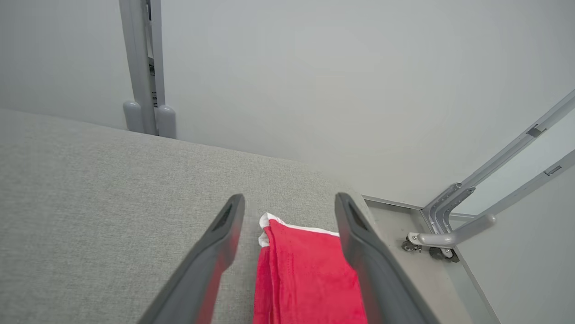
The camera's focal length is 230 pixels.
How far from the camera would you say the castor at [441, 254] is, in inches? 31.3 inches
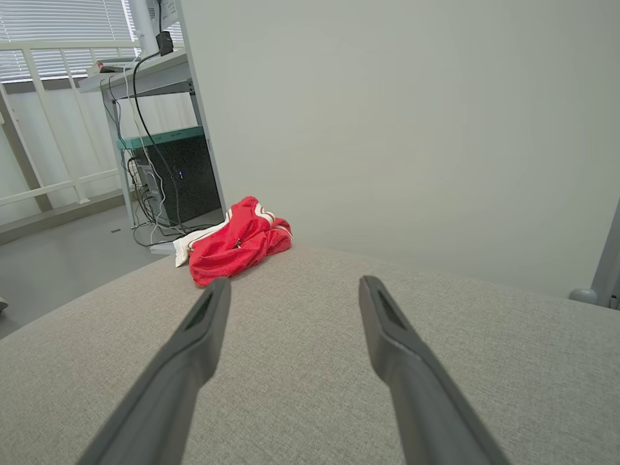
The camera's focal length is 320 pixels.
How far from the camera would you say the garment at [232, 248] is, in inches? 18.0 inches
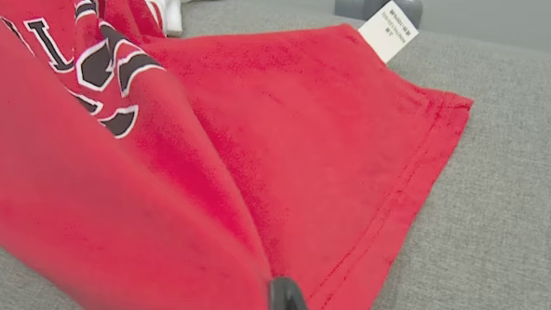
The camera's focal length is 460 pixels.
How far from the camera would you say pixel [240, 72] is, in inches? 10.1 inches
